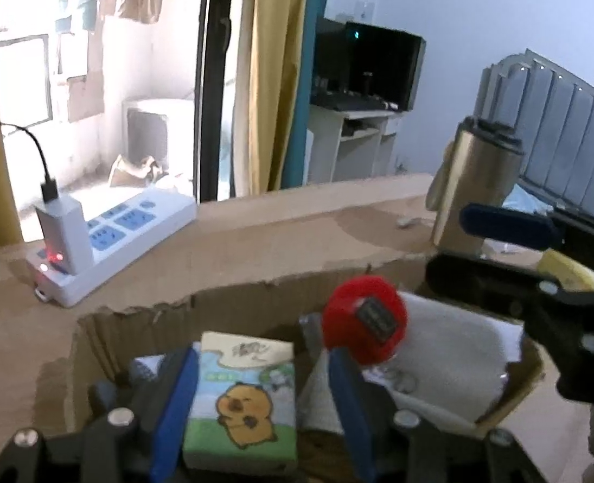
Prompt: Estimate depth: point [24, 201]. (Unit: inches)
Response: 62.8

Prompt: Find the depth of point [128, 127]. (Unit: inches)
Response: 84.1

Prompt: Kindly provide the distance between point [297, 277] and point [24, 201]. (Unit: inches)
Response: 88.4

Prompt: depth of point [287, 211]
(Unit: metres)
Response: 0.417

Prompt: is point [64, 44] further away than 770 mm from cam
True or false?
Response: true

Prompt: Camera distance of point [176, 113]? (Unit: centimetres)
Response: 200.4

